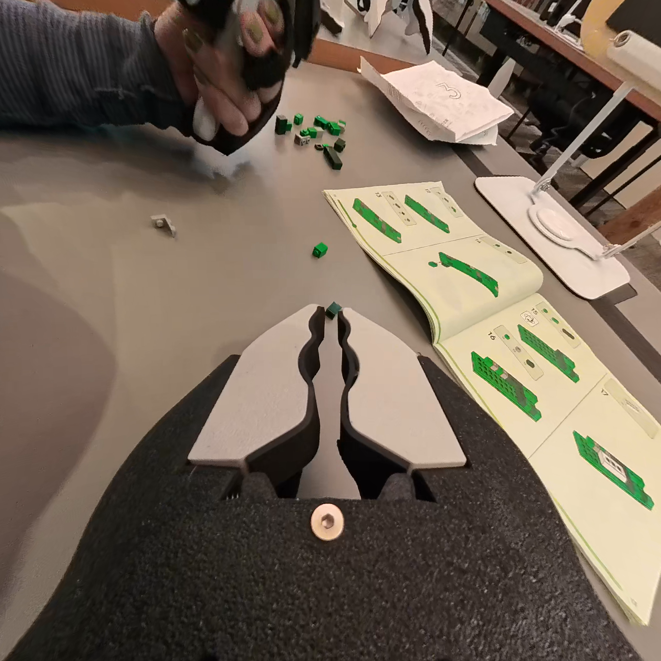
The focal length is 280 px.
Q: How far away does the point at column 219, row 304 sit from the point where this was shot in cm? A rough figure will do. Number only.
A: 19
Q: the point at column 61, row 316 further than 37 cm from cam
A: no
Q: Depth-wise, which is further back, the open instruction booklet at column 501, row 322 or the point at column 481, row 82?
A: point at column 481, row 82
Q: which is deeper the brighter green single-stud brick at column 319, row 249 or the point at column 283, row 616
A: brighter green single-stud brick at column 319, row 249
Q: the point at column 73, row 298 vs the point at column 160, row 433, which is further away
A: point at column 73, row 298
Q: What is the true 3D distance from the point at column 283, row 616 to the open instruction booklet at column 501, row 322 in cm? A rough figure will do. Number only.
A: 29
Q: So how far is the point at column 524, row 451 from the brighter green single-stud brick at column 319, row 249 in cm? A rough figure will do. Number only.
A: 22
